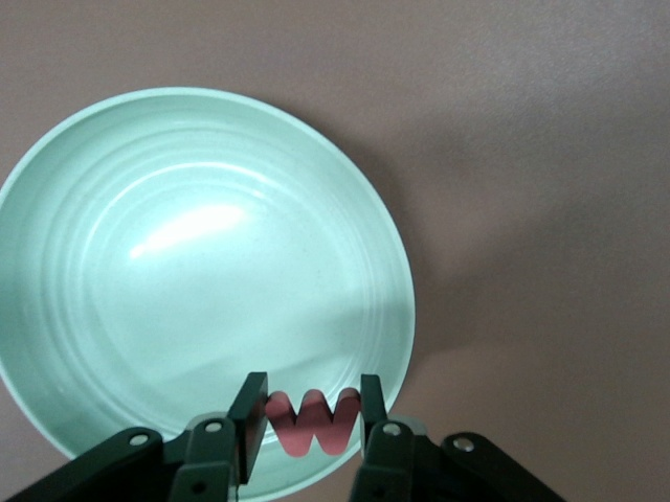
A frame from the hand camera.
The green plate located at <158, 261> lies at roughly 20cm from the camera.
The point at <296, 257> has a depth from the camera of 20cm.
The range from the camera to the point at <252, 212> is 20cm.
In camera coordinates, the point at <624, 340> has a depth of 21cm.
Going straight from the green plate located at <158, 261> to the point at <45, 238> covers 5cm.
From the look of it, the point at <272, 299> is 20cm from the camera.
